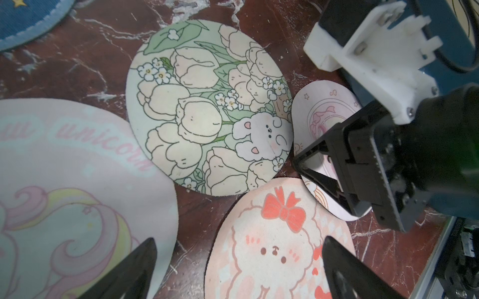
**I want to touch the tulip coaster near 208,95. How should I move, in my own frame? Round it. Spell it out.**
Left by one inch, up by two inches, forward by five inches

